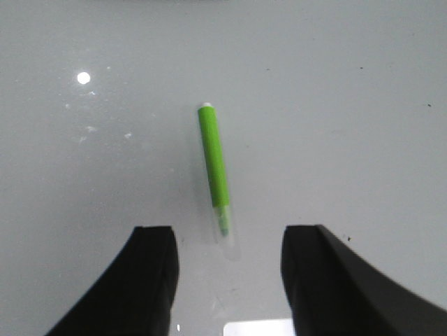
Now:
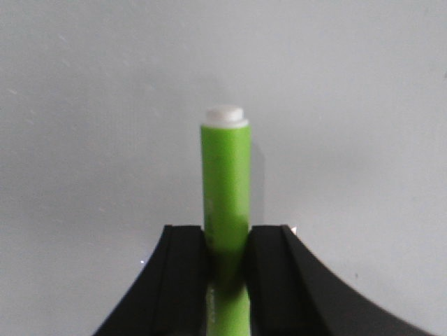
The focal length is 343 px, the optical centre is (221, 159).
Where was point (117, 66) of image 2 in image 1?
[139, 74]
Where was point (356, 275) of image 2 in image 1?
[247, 152]
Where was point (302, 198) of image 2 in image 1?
[218, 119]
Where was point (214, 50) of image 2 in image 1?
[176, 66]
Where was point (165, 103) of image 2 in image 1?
[157, 86]
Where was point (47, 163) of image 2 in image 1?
[111, 112]
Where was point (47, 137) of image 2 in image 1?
[111, 102]
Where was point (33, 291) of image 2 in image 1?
[102, 167]
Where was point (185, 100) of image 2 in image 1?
[165, 84]
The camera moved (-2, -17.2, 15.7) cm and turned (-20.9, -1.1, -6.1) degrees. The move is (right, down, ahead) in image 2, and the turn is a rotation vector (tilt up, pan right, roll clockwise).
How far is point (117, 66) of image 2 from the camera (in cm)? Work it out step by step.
Same point in image 1: (139, 74)
Lens distortion: small
With the camera's turn undone = (139, 74) rotated by (20.9, 1.1, 6.1) degrees = (150, -89)
Parallax in y = -89 - 66 = -155 px
Pixels from centre = -89 - 159 = -248 px
Depth = (focal length · move down - pixels from centre · move ahead) / parallax = (343 · (-17.2) - (-248) · 15.7) / (-155) = (-5899.6 - (-3893.6)) / (-155) = -2006 / (-155) = 12.9 cm
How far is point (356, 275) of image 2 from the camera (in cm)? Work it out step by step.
Same point in image 1: (247, 152)
Lens distortion: small
With the camera's turn undone = (247, 152) rotated by (20.9, 1.1, 6.1) degrees = (264, 24)
Parallax in y = 24 - 275 = -251 px
Pixels from centre = 24 - 159 = -135 px
Depth = (focal length · move down - pixels from centre · move ahead) / parallax = (343 · (-17.2) - (-135) · 15.7) / (-251) = (-5899.6 - (-2119.5)) / (-251) = -3780.1 / (-251) = 15.1 cm
